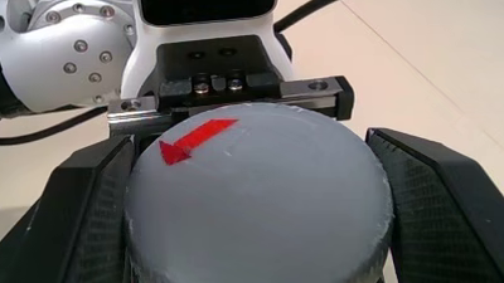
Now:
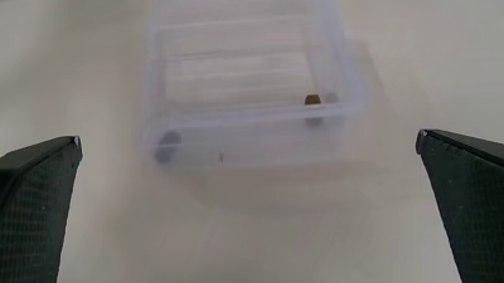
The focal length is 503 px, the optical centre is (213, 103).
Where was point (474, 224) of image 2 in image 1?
on the gripper
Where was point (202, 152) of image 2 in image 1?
out of view
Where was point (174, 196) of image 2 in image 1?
out of view
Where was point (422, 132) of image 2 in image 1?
on the gripper
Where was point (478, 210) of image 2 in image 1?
on the gripper
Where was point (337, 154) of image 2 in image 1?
out of view
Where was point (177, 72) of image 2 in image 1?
out of view
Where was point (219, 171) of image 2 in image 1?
out of view
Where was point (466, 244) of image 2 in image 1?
on the gripper
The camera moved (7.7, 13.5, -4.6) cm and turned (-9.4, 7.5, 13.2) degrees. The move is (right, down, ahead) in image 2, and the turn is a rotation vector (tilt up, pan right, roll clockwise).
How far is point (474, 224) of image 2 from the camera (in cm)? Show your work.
Same point in image 1: it moves with the camera, so can't triangulate
Depth ≈ 8.2 cm
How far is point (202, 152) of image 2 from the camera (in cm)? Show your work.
Same point in image 1: out of view, so can't triangulate
Depth ≈ 26.5 cm
